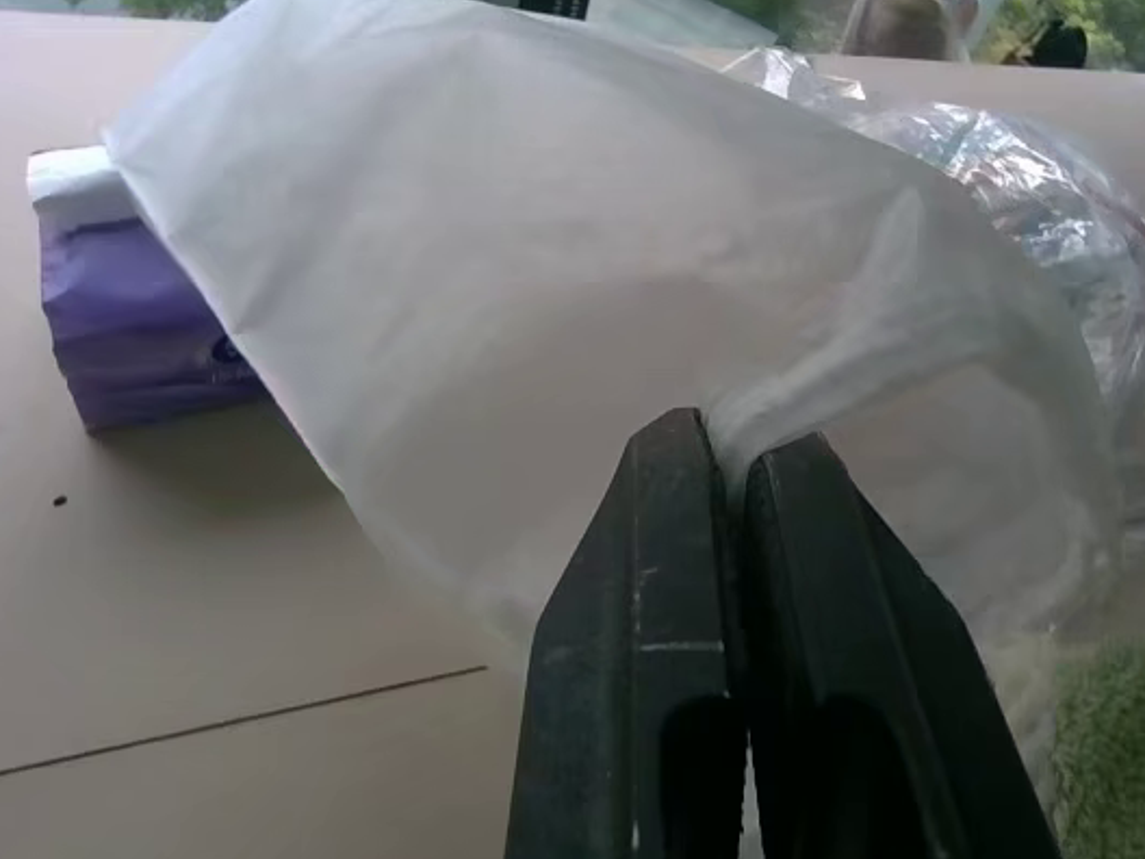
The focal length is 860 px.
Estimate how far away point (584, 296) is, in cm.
12.1
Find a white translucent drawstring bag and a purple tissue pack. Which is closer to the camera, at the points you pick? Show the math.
White translucent drawstring bag: pixel (575, 278), depth ~ 12.2 cm
Purple tissue pack: pixel (133, 324), depth ~ 24.9 cm
Compare the depths: 12.2 < 24.9
Answer: white translucent drawstring bag
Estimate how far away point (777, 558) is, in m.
0.070
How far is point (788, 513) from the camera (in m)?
0.074
